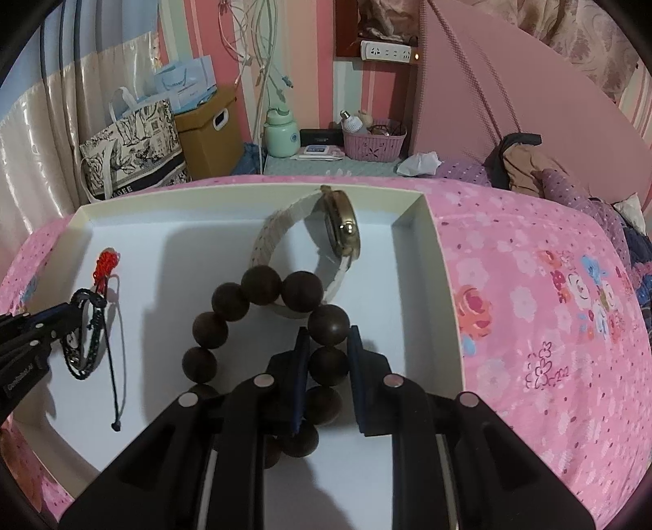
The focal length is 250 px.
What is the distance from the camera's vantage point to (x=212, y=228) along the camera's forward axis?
7.03 inches

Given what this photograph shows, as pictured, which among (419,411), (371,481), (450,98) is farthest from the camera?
(450,98)

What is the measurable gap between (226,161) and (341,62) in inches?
18.50

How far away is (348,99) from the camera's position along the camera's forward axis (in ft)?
2.23

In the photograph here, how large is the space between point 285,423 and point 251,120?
896 millimetres

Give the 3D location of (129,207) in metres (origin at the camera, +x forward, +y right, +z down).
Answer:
(0.169, -0.176, -0.054)

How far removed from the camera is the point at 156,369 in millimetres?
120

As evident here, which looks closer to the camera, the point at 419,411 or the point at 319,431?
the point at 419,411

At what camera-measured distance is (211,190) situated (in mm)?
161

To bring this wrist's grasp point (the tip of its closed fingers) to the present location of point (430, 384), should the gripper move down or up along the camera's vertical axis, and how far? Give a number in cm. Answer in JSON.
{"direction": "down", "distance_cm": 2.4}

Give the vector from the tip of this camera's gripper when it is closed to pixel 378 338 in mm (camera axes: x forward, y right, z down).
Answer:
(6, 28, 3)

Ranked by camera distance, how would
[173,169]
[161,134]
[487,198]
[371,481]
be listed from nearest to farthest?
[371,481] < [487,198] < [161,134] < [173,169]

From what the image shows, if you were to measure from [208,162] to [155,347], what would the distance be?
0.59 meters

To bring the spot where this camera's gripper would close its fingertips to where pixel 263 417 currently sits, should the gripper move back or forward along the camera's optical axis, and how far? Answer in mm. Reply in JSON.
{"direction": "back", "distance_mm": 67}

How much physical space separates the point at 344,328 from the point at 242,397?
0.06m

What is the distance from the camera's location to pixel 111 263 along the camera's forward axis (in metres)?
0.15

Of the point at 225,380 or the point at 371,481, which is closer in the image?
the point at 371,481

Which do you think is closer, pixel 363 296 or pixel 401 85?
pixel 363 296

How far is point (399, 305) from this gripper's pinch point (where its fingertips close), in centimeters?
4.7

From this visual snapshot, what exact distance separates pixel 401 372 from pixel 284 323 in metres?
0.07

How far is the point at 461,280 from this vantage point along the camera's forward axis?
0.15 m

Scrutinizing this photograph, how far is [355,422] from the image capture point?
110 mm

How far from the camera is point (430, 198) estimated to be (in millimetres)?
192

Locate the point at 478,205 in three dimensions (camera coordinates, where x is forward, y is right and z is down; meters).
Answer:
(0.189, 0.134, -0.055)

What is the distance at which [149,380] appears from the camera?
0.12m

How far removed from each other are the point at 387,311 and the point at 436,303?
3.1cm

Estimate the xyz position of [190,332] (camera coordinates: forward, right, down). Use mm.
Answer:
(135, -84, 40)
